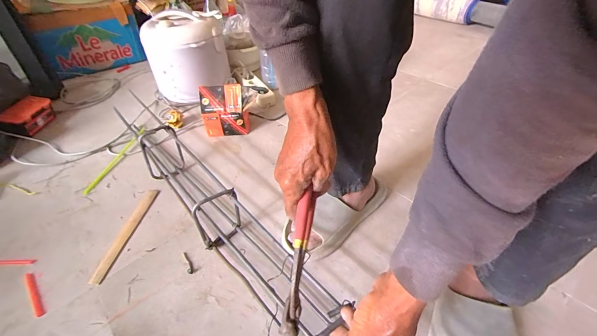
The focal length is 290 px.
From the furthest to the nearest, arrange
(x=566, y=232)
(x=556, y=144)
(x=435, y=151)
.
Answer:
(x=566, y=232), (x=435, y=151), (x=556, y=144)

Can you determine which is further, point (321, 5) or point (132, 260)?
point (132, 260)

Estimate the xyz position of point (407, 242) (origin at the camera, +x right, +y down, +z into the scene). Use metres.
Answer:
(0.096, 0.065, 0.254)

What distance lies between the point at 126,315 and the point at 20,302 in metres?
0.213

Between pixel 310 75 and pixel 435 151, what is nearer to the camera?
pixel 435 151

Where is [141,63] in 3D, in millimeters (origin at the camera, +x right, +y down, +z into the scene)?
(-714, -475, 1307)

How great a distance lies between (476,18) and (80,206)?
1.819 meters

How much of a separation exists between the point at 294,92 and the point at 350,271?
14.93 inches

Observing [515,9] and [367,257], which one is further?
[367,257]

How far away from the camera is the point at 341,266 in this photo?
558mm

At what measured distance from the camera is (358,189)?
0.560m

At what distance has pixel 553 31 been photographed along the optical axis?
5.75 inches

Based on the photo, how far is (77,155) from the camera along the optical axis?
0.827m

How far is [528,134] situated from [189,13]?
3.358 feet

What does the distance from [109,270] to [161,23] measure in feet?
2.388

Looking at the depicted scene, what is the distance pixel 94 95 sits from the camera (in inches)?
42.71

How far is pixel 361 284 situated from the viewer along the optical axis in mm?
521

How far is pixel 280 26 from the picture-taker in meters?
0.280

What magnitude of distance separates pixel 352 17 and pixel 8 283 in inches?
29.46

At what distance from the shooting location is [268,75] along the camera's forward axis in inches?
42.14

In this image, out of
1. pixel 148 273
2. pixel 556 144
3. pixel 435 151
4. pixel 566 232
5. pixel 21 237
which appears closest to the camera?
pixel 556 144

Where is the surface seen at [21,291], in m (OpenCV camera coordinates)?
(-0.514, 0.229, 0.534)

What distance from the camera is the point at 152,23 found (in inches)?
35.31
